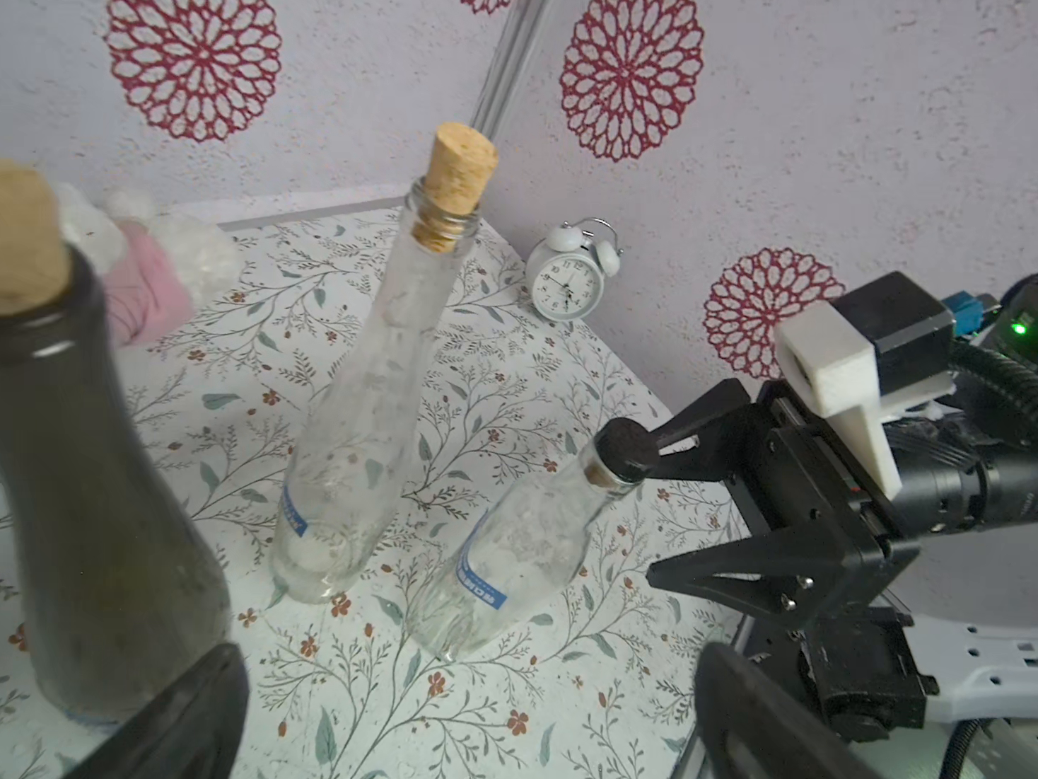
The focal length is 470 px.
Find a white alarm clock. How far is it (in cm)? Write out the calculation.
Position in the image: (574, 258)
Edges: (564, 223), (584, 315)
Size in the image = √((584 − 564)² + (315 − 223)²) = 94 px
Actual size ≈ 12.8 cm
Depth = focal length × actual size ÷ size in the image = 470 × 12.8 ÷ 94 = 64.0 cm
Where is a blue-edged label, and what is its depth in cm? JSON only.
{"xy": [470, 580], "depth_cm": 29.5}
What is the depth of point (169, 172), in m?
0.521
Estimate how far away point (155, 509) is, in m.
0.142
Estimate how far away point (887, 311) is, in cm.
17.5
